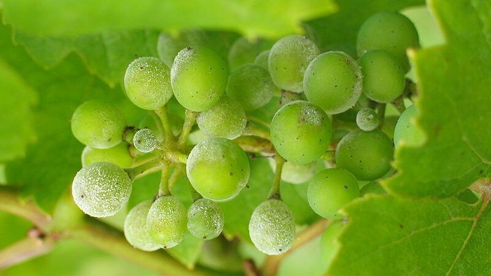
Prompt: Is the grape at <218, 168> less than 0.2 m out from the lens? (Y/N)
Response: Y

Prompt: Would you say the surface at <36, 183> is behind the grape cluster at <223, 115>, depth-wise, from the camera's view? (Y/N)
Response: Y

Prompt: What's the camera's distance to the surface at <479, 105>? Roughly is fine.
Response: 0.16 m.

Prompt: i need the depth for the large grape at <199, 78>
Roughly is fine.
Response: The camera is 0.16 m from the large grape at <199, 78>.

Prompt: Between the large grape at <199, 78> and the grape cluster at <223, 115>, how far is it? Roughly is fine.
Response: ~0.01 m

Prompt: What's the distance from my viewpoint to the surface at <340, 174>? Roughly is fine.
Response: 0.17 m, roughly.

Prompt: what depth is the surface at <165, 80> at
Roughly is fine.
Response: I'd say 0.17 m.

